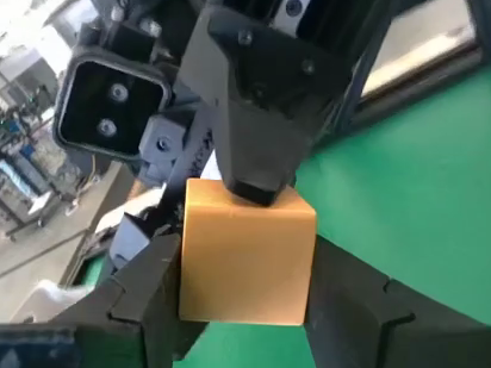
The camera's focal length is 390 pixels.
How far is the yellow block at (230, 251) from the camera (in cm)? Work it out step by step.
Real span ≈ 3.0 cm
Endpoints: (182, 248), (312, 257)
Span in the image = √((312 - 182)² + (257 - 248)²) = 130 px
Distance = focal length × real span / span in the image = 390 × 3.0 / 130 = 9.0 cm
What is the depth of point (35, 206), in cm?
434.2
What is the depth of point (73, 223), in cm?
364.1
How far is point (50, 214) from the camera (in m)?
4.217
